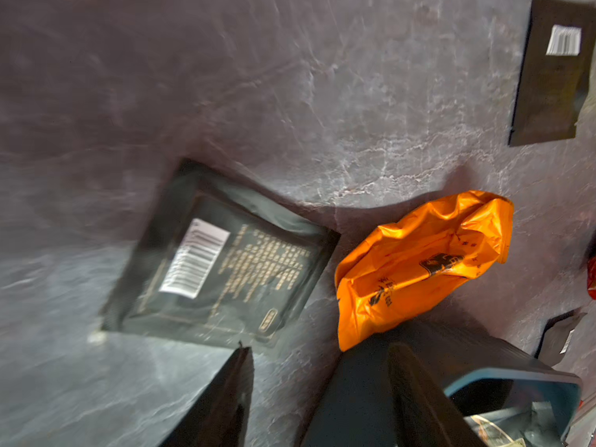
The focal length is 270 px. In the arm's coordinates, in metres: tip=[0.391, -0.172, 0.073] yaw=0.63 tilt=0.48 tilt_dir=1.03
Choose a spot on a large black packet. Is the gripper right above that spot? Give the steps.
Large black packet: pixel (228, 262)
Going straight down, the gripper lands at: (275, 279)
Error right in the picture: about -0.023 m
Error up in the picture: about 0.014 m
Picture right, in the arm's axes = (cos(yaw), sin(yaw)) = (cos(0.63), sin(0.63)) = (0.808, 0.589)
Picture up, in the arm's axes = (-sin(yaw), cos(yaw)) = (-0.589, 0.808)
Move = error right * picture right + error up * picture up = -0.023 * (0.808, 0.589) + 0.014 * (-0.589, 0.808) = (-0.027, -0.002) m
New position = tip + move = (0.391, -0.172) + (-0.027, -0.002) = (0.364, -0.174) m
Length of the move = sqrt((-0.027)^2 + (-0.002)^2) = 0.027 m
Lined up (within 0.02 m)? 0.027 >= 0.02, so no
